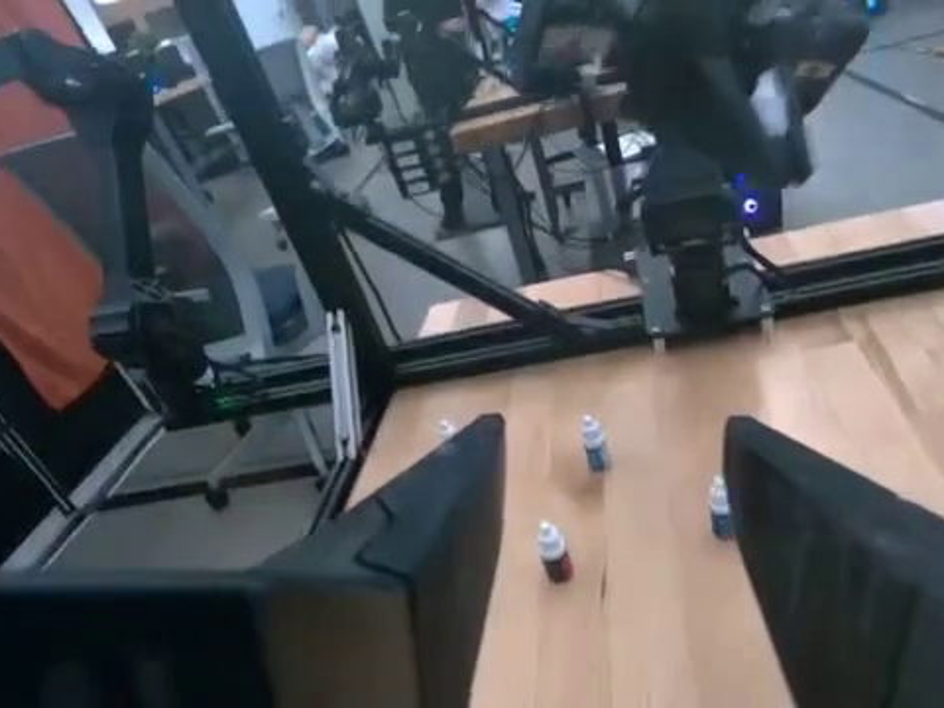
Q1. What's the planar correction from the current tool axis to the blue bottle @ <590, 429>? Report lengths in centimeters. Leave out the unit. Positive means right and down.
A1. [1.8, 18.1]

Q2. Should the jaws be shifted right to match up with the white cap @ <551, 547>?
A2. no

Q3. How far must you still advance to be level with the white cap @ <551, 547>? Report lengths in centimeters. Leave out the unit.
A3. 25.9

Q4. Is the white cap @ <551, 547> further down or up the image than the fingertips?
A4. down

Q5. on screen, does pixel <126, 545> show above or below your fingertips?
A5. below

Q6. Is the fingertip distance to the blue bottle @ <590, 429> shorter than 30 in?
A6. yes

